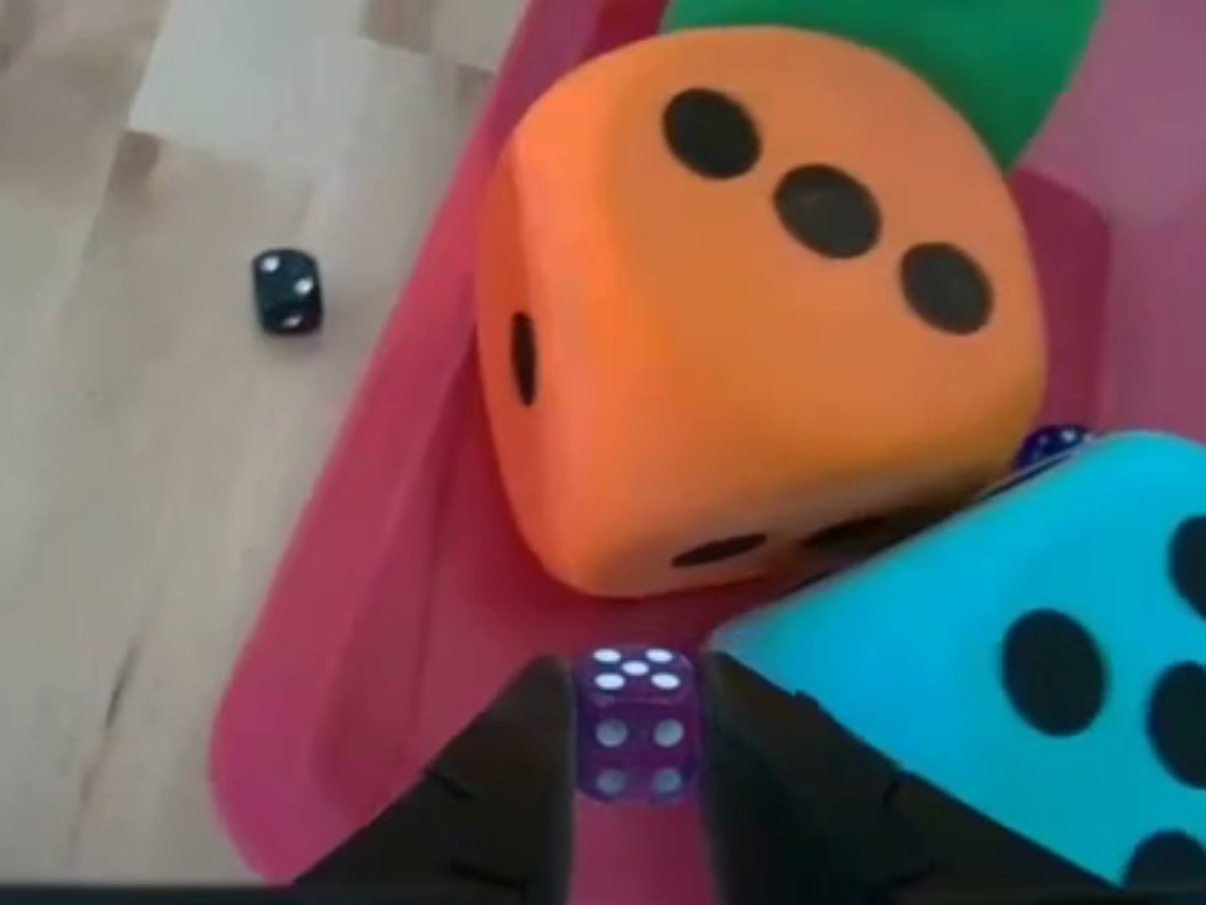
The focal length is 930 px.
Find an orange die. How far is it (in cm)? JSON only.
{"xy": [759, 303], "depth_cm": 13.4}
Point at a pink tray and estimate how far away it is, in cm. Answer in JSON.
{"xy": [357, 662], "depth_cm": 18.5}
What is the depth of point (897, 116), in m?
0.151
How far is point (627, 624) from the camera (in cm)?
20.0
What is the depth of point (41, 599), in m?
0.175
